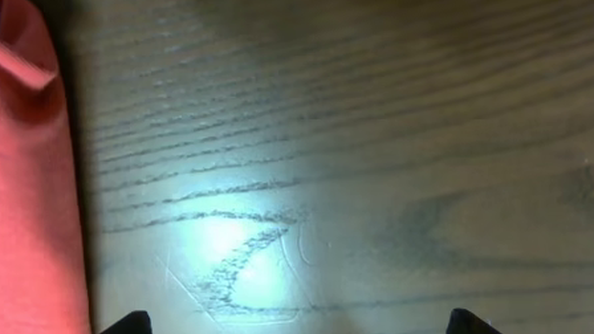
Point [560, 94] is how far from the camera, in mm? 173 millimetres
how far away is point [394, 224] from the camera in this shot
Report lengths in mm. 190 millimetres
Can you tell how far point [212, 157] is from the camera, in mm? 178 millimetres
the depth at point [558, 228], in mm? 193 millimetres
Please report the distance between the lens and point [367, 143]. Report lengths in mm. 177 millimetres
